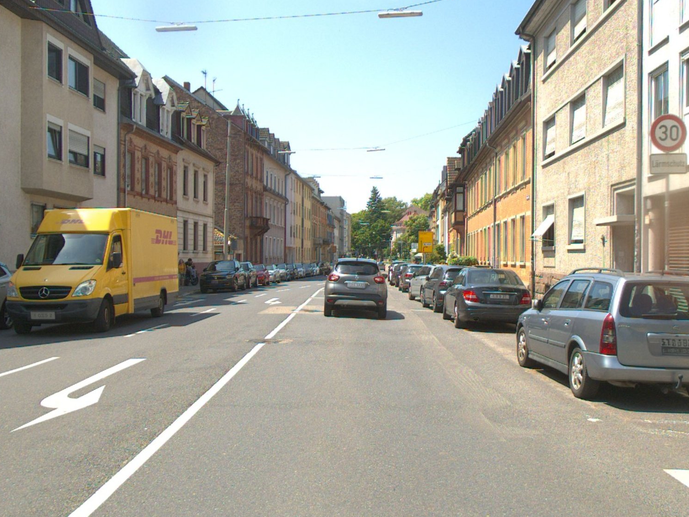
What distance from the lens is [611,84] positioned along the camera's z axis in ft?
66.6

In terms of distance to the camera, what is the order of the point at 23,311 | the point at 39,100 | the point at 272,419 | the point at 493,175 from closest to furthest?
the point at 272,419 < the point at 23,311 < the point at 39,100 < the point at 493,175

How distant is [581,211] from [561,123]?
3.47 meters

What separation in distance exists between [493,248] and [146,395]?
108 ft

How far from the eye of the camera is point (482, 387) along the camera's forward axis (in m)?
9.35

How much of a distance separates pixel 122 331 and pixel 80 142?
1596 centimetres

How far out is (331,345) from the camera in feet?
43.7

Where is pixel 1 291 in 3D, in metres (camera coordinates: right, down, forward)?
(-7.83, 0.71, 17.21)

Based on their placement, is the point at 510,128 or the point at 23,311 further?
the point at 510,128

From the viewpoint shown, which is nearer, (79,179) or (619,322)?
(619,322)

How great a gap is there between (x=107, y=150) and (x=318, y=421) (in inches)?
1169

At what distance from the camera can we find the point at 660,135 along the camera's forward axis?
12.1 meters

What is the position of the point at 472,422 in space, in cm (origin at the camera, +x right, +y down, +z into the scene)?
(123, 151, 719)

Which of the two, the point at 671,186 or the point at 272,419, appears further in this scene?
the point at 671,186

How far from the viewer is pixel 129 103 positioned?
36.9 m

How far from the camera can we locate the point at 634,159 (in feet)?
59.6

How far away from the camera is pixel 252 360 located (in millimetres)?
11390

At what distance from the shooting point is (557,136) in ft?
84.0

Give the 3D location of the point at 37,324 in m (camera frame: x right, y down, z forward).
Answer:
(-6.28, 1.29, 15.44)

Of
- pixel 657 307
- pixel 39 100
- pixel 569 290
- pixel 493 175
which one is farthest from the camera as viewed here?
pixel 493 175

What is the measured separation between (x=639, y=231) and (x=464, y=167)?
42818mm

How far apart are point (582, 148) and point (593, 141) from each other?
122 centimetres

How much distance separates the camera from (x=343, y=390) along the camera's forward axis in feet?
29.4
